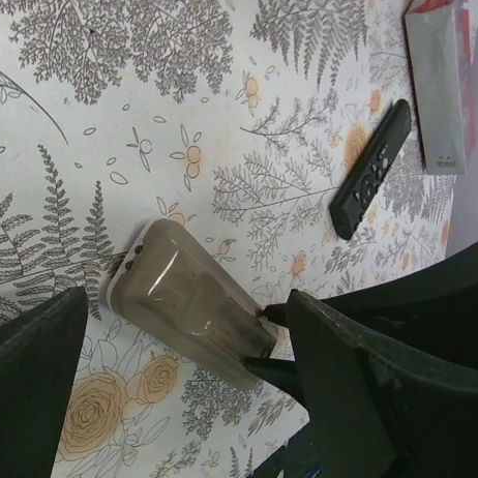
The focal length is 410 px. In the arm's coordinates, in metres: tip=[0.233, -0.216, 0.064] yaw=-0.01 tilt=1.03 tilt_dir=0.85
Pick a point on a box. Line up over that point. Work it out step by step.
Box: at (437, 21)
Going straight down, the gripper lands at: (129, 283)
Gap right in the picture ≈ 0.324 m
Gap up in the picture ≈ 0.182 m
Picture right, in the arm's axes = (cos(yaw), sin(yaw)) = (cos(-0.01), sin(-0.01)) = (1.000, -0.010)
Picture up, in the arm's axes = (-sin(yaw), cos(yaw)) = (0.010, 1.000)
Move = gap right × picture right + gap up × picture up = 0.324 × (1.000, -0.010) + 0.182 × (0.010, 1.000) = (0.326, 0.179) m
Target = tip + move = (0.233, -0.216) + (0.326, 0.179) = (0.559, -0.037) m
Distance to move = √(0.326² + 0.179²) = 0.372 m
Already lined up (within 0.02 m)? 0.372 ≥ 0.02, so no
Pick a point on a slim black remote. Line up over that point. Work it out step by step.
Slim black remote: at (356, 193)
Going straight down, the gripper lands at: (129, 283)
Gap right in the picture ≈ 0.223 m
Gap up in the picture ≈ 0.032 m
Picture right, in the arm's axes = (cos(yaw), sin(yaw)) = (cos(-0.01), sin(-0.01)) = (1.000, -0.010)
Picture up, in the arm's axes = (-sin(yaw), cos(yaw)) = (0.010, 1.000)
Move = gap right × picture right + gap up × picture up = 0.223 × (1.000, -0.010) + 0.032 × (0.010, 1.000) = (0.223, 0.030) m
Target = tip + move = (0.233, -0.216) + (0.223, 0.030) = (0.456, -0.186) m
Distance to move = √(0.223² + 0.030²) = 0.225 m
Already lined up (within 0.02 m)? 0.225 ≥ 0.02, so no
